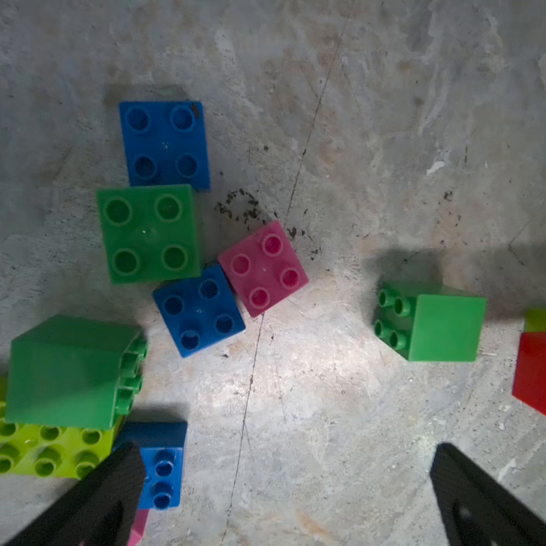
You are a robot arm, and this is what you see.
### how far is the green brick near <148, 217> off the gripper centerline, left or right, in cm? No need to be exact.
5 cm to the left to line up with the green brick near <148, 217>.

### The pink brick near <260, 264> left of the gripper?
Yep

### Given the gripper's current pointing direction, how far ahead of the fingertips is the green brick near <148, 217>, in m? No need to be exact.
Estimated 0.04 m.

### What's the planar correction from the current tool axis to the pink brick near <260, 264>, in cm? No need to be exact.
The alignment correction needed for the pink brick near <260, 264> in gripper coordinates is 1 cm to the left and 3 cm up.

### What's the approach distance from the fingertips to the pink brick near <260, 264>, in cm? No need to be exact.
7 cm more.

